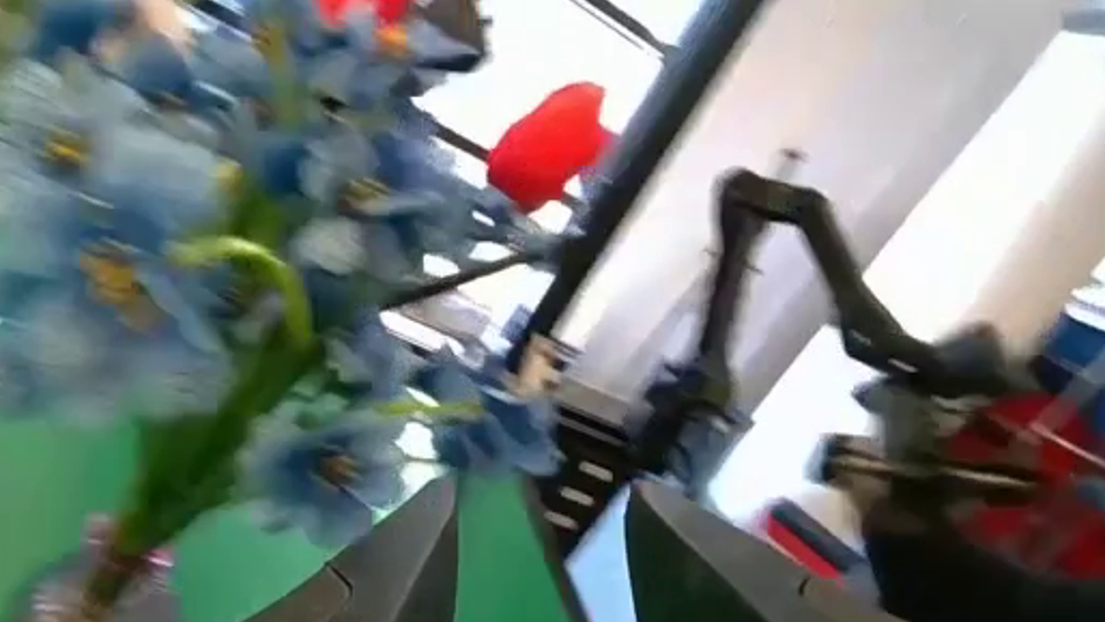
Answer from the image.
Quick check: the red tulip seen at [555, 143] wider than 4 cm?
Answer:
nope
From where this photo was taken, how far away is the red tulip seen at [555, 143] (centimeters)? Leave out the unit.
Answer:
20.3
